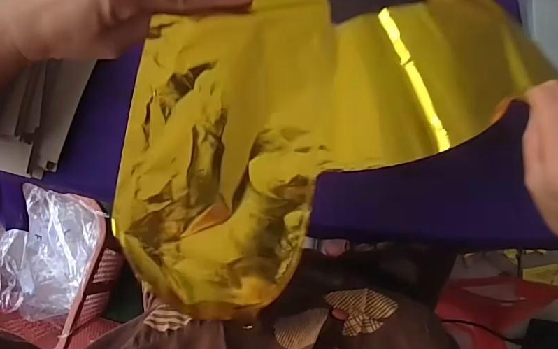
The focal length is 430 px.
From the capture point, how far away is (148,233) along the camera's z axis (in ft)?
0.778

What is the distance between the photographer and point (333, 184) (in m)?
0.374

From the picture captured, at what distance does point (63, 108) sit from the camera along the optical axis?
1.215 feet

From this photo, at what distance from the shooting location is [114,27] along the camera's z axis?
21.1cm

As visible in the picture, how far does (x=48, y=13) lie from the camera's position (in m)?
0.193

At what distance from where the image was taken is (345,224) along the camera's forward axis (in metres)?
0.391

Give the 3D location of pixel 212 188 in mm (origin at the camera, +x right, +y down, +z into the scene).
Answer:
(-37, 8, 240)

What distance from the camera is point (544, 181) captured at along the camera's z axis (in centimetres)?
25.2

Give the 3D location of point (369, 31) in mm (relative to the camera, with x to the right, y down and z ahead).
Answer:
(57, -88, 253)

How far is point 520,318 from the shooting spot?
0.695m

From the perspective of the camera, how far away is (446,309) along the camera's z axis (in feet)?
2.648
